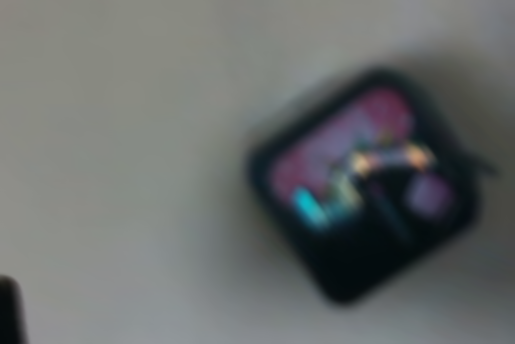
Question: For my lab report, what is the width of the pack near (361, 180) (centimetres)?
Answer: 4

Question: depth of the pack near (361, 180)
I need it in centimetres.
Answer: 15

